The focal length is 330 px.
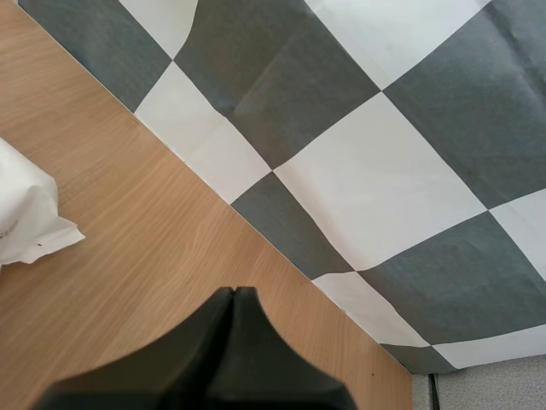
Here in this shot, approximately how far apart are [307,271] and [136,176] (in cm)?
24.9

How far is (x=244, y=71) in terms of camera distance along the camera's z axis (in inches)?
11.92

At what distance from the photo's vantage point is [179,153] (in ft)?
1.317

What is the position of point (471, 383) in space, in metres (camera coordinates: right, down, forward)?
(0.272, 0.243, 0.452)

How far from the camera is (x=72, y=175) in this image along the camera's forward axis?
0.995 feet

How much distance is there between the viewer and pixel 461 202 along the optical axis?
12.05 inches

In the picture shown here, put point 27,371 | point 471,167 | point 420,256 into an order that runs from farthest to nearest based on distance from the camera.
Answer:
point 420,256 > point 471,167 > point 27,371

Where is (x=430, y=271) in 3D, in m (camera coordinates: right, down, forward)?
(0.171, 0.069, 0.362)

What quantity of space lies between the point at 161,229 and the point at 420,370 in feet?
1.431

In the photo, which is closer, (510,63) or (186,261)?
(510,63)

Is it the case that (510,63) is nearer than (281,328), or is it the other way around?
(510,63)

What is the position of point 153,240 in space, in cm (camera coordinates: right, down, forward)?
(-12.1, 3.2, 33.0)

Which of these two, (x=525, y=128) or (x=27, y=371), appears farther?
(x=525, y=128)

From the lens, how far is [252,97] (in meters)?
0.319

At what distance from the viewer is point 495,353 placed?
0.409m

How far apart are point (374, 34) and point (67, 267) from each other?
0.296m

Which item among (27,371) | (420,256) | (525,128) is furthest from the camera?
(420,256)

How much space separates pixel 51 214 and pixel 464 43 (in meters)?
0.310

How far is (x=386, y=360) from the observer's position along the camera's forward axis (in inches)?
19.59

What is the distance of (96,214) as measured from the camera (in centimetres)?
30.2

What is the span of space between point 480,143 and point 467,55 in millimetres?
72

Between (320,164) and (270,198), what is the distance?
9.2 centimetres

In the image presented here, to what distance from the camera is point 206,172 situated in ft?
1.339
